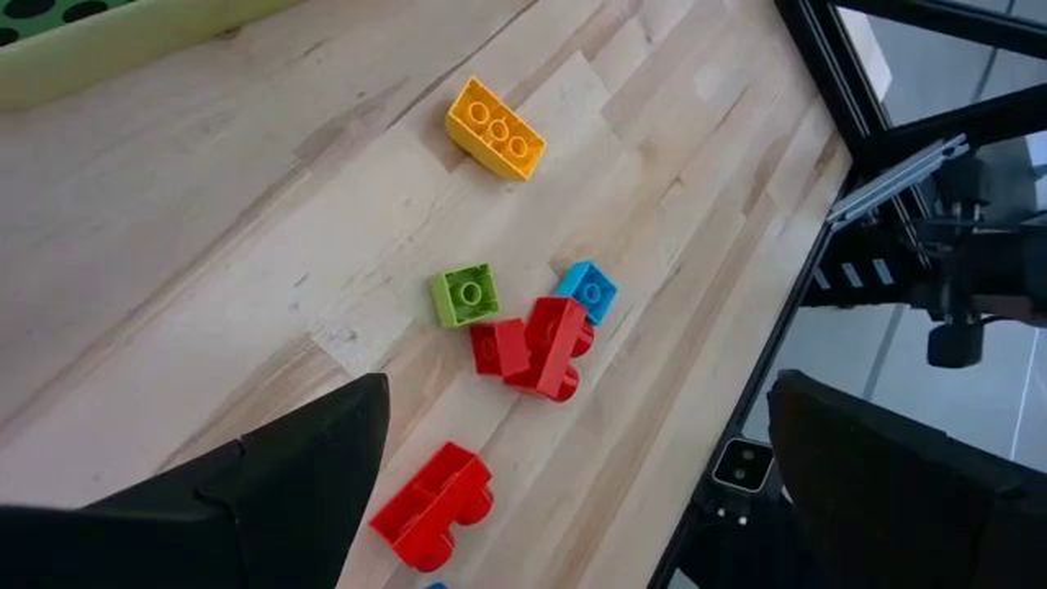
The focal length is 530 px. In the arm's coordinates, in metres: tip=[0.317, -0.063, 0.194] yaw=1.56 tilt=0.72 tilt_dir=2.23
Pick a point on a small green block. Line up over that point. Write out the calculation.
Small green block: pixel (463, 295)
Going straight down, the gripper lands at: (326, 358)
Gap right in the picture ≈ 0.076 m
Gap up in the picture ≈ 0.037 m
Picture right, in the arm's axes = (cos(yaw), sin(yaw)) = (cos(1.56), sin(1.56)) = (0.011, 1.000)
Picture up, in the arm's axes = (-sin(yaw), cos(yaw)) = (-1.000, 0.011)
Move = gap right × picture right + gap up × picture up = 0.076 × (0.011, 1.000) + 0.037 × (-1.000, 0.011) = (-0.036, 0.076) m
New position = tip + move = (0.317, -0.063) + (-0.036, 0.076) = (0.281, 0.013) m
Length of the move = √((-0.036)² + 0.076²) = 0.084 m
Lined up to begin with (within 0.02 m)? 0.084 ≥ 0.02, so no
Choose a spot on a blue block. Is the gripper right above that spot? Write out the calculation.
Blue block: pixel (584, 290)
Going straight down, the gripper lands at: (326, 358)
Gap right in the picture ≈ 0.159 m
Gap up in the picture ≈ 0.043 m
Picture right, in the arm's axes = (cos(yaw), sin(yaw)) = (cos(1.56), sin(1.56)) = (0.011, 1.000)
Picture up, in the arm's axes = (-sin(yaw), cos(yaw)) = (-1.000, 0.011)
Move = gap right × picture right + gap up × picture up = 0.159 × (0.011, 1.000) + 0.043 × (-1.000, 0.011) = (-0.041, 0.159) m
New position = tip + move = (0.317, -0.063) + (-0.041, 0.159) = (0.276, 0.096) m
Length of the move = √((-0.041)² + 0.159²) = 0.164 m
Lined up (within 0.02 m)? 0.164 ≥ 0.02, so no
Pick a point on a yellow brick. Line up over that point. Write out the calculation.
Yellow brick: pixel (496, 133)
Going straight down, the gripper lands at: (326, 358)
Gap right in the picture ≈ 0.094 m
Gap up in the picture ≈ 0.138 m
Picture right, in the arm's axes = (cos(yaw), sin(yaw)) = (cos(1.56), sin(1.56)) = (0.011, 1.000)
Picture up, in the arm's axes = (-sin(yaw), cos(yaw)) = (-1.000, 0.011)
Move = gap right × picture right + gap up × picture up = 0.094 × (0.011, 1.000) + 0.138 × (-1.000, 0.011) = (-0.137, 0.096) m
New position = tip + move = (0.317, -0.063) + (-0.137, 0.096) = (0.180, 0.033) m
Length of the move = √((-0.137)² + 0.096²) = 0.167 m
Lined up to begin with (within 0.02 m)? 0.167 ≥ 0.02, so no
